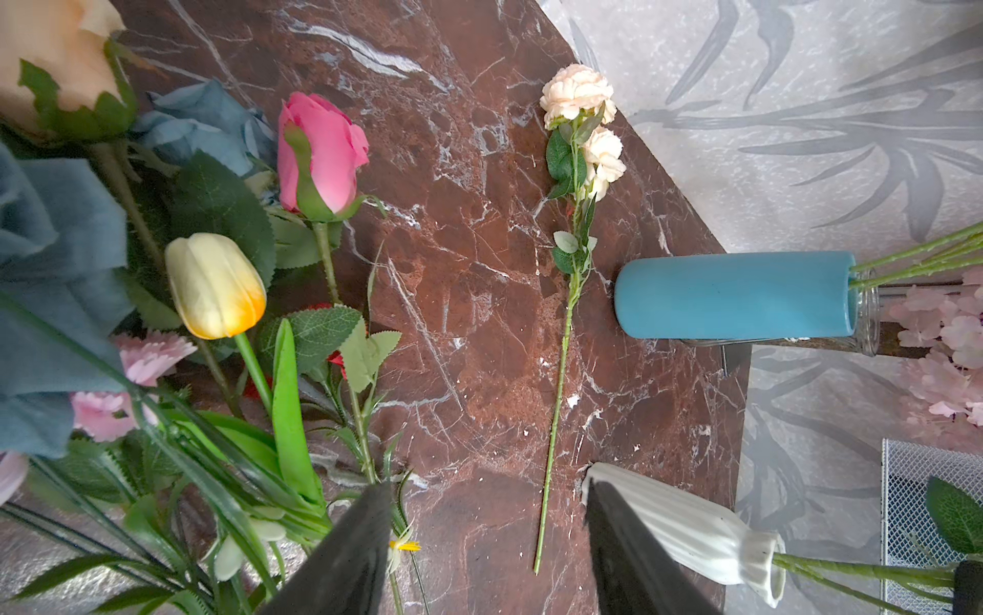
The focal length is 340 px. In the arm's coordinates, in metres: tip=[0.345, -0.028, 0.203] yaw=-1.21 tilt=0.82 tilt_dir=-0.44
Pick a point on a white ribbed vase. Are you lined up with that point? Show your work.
White ribbed vase: at (691, 532)
Spot straight below the gripper: (333, 401)
Offset right in the picture ≈ 0.286 m
Offset up in the picture ≈ -0.130 m
Picture right, in the arm's axes = (cos(yaw), sin(yaw)) = (cos(-1.21), sin(-1.21)) = (0.353, -0.936)
Picture up, in the arm's axes = (-sin(yaw), cos(yaw)) = (0.936, 0.353)
Move = offset right × picture right + offset up × picture up = 0.286 × (0.353, -0.936) + (-0.130) × (0.936, 0.353) = (-0.021, -0.314) m
New position = tip + move = (0.345, -0.028) + (-0.021, -0.314) = (0.324, -0.342) m
Length of the move = √((-0.021)² + (-0.314)²) = 0.315 m
Lined up (within 0.02 m)? 0.315 ≥ 0.02, so no
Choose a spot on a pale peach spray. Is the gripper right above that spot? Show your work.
Pale peach spray: at (576, 160)
Spot straight below the gripper: (333, 401)
Offset right in the picture ≈ 0.236 m
Offset up in the picture ≈ 0.215 m
Picture right, in the arm's axes = (cos(yaw), sin(yaw)) = (cos(-1.21), sin(-1.21)) = (0.353, -0.936)
Picture up, in the arm's axes = (-sin(yaw), cos(yaw)) = (0.936, 0.353)
Move = offset right × picture right + offset up × picture up = 0.236 × (0.353, -0.936) + 0.215 × (0.936, 0.353) = (0.285, -0.145) m
New position = tip + move = (0.345, -0.028) + (0.285, -0.145) = (0.630, -0.173) m
Length of the move = √(0.285² + (-0.145)²) = 0.320 m
Lined up (within 0.02 m)? 0.320 ≥ 0.02, so no
